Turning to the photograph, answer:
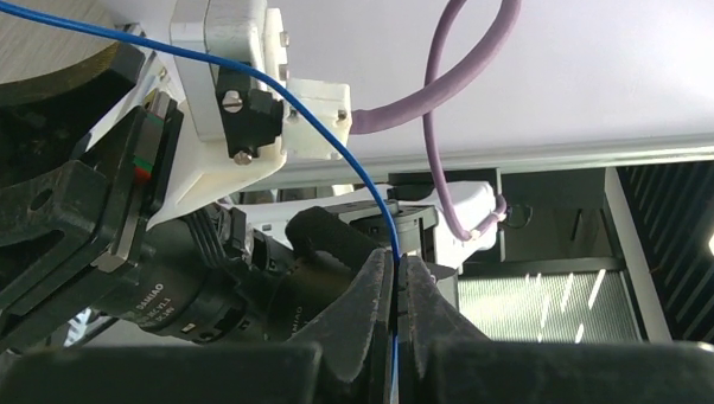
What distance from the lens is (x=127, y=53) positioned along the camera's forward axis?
19.2 centimetres

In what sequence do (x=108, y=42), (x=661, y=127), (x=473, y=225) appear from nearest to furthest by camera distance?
(x=473, y=225) < (x=108, y=42) < (x=661, y=127)

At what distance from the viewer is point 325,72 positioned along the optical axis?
710 mm

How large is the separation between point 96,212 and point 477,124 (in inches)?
26.80

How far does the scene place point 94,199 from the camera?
15.0 centimetres

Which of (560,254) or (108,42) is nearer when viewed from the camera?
(108,42)

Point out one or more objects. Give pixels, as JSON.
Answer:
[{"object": "cable", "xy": [304, 111]}]

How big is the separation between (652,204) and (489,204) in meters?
3.449

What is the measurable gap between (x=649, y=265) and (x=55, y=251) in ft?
12.852

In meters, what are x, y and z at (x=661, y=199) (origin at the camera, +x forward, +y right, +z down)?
(3.213, 2.011, -0.016)

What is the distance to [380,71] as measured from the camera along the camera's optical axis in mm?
703

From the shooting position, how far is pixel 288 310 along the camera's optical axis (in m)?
0.217

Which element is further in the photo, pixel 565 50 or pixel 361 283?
pixel 565 50

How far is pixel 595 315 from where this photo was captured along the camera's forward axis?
11.716ft

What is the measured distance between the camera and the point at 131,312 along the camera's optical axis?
200 millimetres

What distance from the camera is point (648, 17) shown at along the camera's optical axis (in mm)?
604

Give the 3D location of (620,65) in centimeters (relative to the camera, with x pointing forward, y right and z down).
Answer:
(66.4, 35.9, -18.6)

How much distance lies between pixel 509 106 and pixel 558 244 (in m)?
3.411
